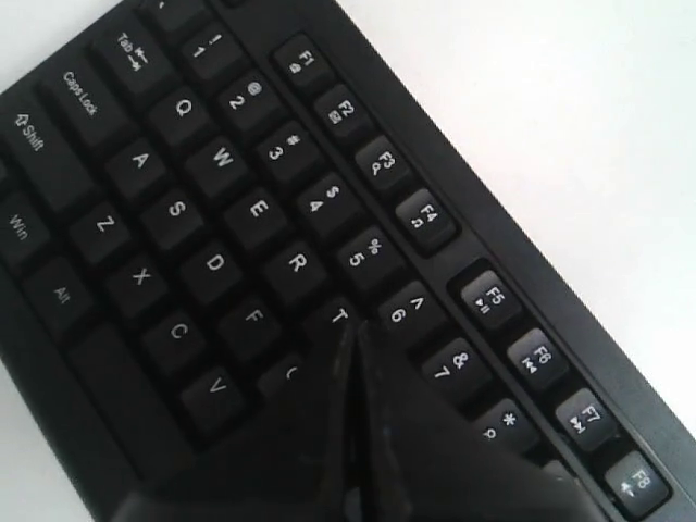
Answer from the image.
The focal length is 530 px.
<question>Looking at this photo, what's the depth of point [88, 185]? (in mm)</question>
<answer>Roughly 156mm from the viewpoint.</answer>
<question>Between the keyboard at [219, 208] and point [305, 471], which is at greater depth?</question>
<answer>I think the keyboard at [219, 208].</answer>
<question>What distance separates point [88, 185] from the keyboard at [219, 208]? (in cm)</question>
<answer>About 3.9cm.</answer>
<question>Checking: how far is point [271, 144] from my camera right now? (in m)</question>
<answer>It's about 0.154m away.</answer>
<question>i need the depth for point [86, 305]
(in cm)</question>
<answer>Roughly 15.3cm.</answer>
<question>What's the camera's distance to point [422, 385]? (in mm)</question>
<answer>About 87mm.</answer>
